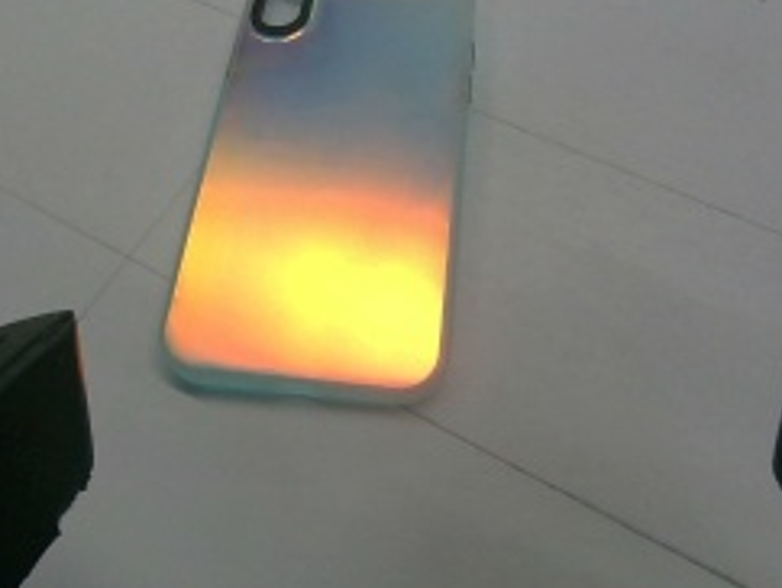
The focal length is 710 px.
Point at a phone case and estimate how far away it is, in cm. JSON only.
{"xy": [311, 295], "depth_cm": 19.0}
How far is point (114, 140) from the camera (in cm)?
22.1
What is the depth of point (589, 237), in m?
0.197
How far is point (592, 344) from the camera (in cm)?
18.4
